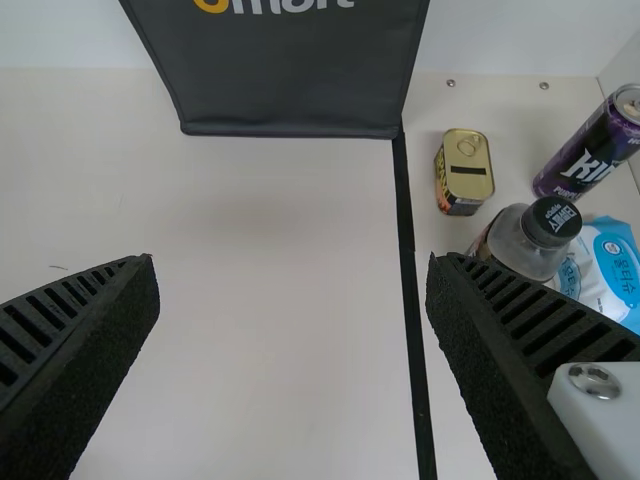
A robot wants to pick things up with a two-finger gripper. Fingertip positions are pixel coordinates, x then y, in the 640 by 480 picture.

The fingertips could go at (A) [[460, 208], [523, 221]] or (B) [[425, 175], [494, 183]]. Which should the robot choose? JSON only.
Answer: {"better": "B", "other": "finger_hits_object"}

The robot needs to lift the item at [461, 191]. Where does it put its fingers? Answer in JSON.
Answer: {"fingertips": [[428, 178], [489, 208]]}

